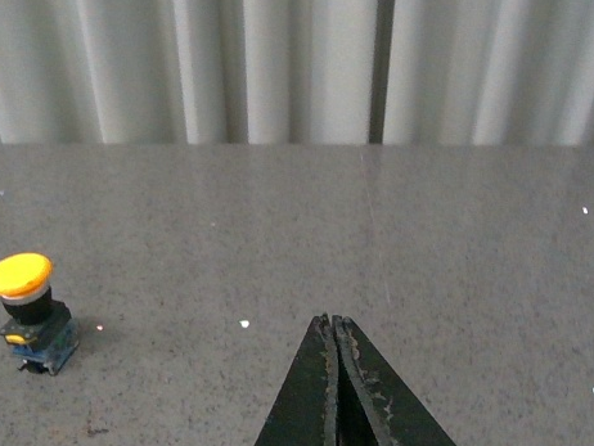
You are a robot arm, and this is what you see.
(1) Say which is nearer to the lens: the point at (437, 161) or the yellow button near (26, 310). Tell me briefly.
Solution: The yellow button near (26, 310) is closest.
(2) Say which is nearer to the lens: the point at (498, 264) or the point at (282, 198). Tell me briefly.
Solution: The point at (498, 264) is closest.
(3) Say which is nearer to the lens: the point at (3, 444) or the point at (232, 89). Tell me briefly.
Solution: The point at (3, 444) is closest.
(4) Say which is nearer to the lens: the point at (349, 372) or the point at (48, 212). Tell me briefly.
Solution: The point at (349, 372) is closest.
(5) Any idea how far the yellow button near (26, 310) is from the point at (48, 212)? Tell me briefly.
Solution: The distance is about 9.2 inches.
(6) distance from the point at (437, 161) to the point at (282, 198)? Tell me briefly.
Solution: Close to 8.4 inches.
